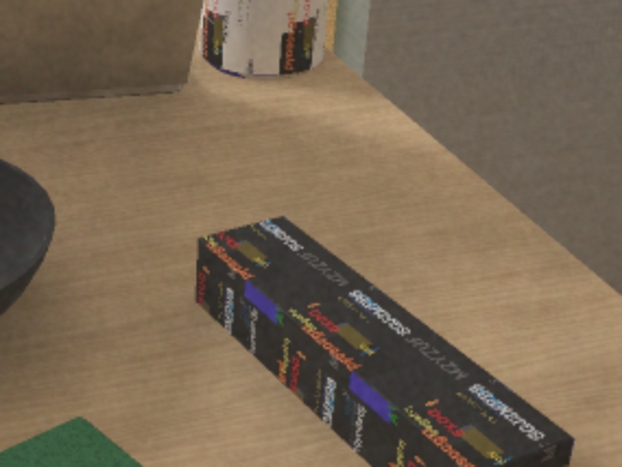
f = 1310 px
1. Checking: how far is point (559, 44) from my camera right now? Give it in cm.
I'd estimate 193.0 cm.
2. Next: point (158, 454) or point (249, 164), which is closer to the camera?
Point (158, 454) is nearer the lens.
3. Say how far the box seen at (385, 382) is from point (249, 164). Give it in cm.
It's about 27.2 cm.
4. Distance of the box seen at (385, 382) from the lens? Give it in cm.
The depth is 52.1 cm.
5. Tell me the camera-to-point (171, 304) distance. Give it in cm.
About 62.6 cm.
